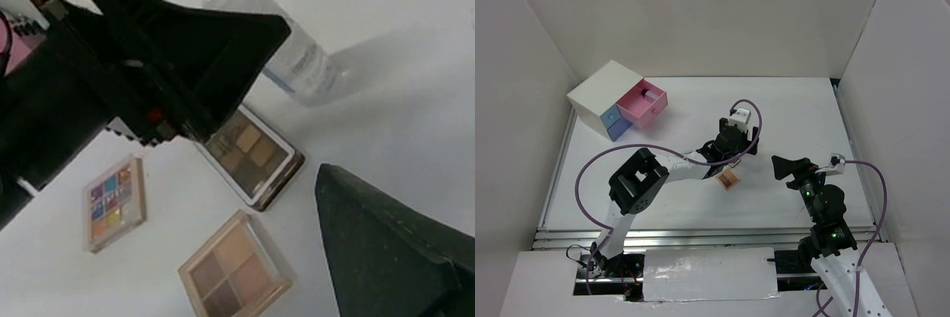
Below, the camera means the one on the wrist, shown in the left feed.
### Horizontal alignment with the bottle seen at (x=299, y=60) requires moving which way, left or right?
right

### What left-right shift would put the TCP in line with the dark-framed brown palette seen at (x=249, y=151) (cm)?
6.0 cm to the right

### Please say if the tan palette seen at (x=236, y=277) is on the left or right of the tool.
right

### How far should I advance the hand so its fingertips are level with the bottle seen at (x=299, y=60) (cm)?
18.3 cm

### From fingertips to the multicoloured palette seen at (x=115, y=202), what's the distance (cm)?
37.1 cm

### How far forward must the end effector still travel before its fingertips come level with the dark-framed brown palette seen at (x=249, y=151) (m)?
0.165 m

